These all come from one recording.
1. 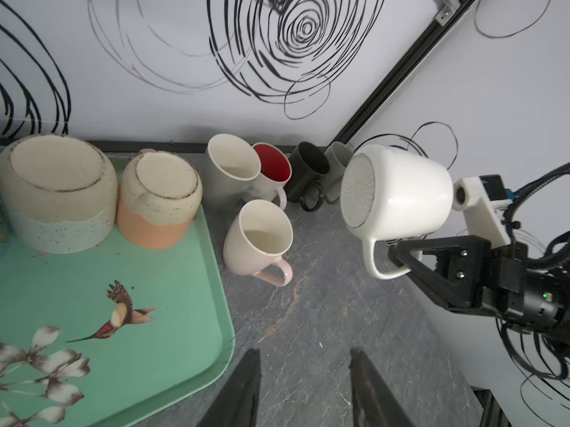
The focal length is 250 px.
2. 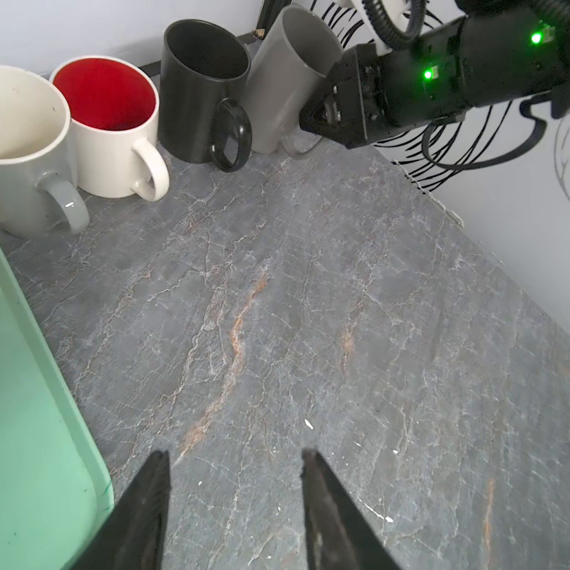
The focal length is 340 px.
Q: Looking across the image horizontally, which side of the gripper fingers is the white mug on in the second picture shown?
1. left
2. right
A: 1
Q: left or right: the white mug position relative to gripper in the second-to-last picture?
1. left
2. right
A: 2
